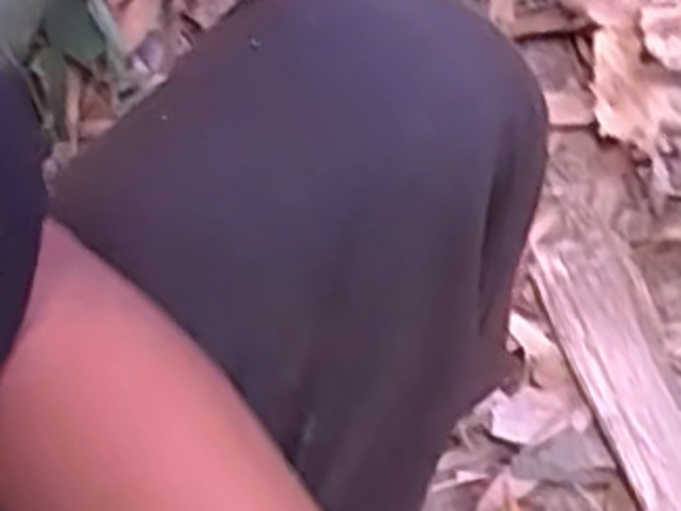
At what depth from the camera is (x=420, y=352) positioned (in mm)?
415

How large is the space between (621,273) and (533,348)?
3.92 inches

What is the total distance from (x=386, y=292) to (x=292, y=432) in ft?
0.194

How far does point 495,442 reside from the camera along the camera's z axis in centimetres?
81.6

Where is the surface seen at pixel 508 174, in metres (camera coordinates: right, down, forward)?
(0.053, -0.026, 0.408)

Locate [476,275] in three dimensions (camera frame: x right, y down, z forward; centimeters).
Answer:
(4.5, 0.7, 41.8)

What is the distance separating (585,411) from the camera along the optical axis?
83.8 centimetres

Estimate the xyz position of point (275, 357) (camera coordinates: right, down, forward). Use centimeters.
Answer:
(-2.1, 3.3, 40.2)

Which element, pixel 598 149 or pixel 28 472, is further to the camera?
pixel 598 149

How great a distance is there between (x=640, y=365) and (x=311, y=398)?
0.506 metres

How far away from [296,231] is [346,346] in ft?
0.141

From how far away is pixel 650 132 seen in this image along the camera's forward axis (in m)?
0.897

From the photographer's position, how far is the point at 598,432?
833 millimetres

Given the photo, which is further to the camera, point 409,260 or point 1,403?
point 409,260

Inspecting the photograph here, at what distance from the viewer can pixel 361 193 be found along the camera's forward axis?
386 millimetres

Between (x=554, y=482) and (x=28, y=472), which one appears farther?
(x=554, y=482)

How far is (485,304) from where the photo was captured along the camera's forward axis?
17.24 inches

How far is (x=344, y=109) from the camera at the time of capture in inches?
15.03

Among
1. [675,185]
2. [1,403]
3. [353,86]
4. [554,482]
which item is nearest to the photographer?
[1,403]

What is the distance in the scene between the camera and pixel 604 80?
0.907 metres

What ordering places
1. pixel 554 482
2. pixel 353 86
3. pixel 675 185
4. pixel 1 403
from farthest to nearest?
pixel 675 185, pixel 554 482, pixel 353 86, pixel 1 403

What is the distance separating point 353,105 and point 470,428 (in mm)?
481

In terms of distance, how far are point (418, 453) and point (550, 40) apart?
58.4 centimetres
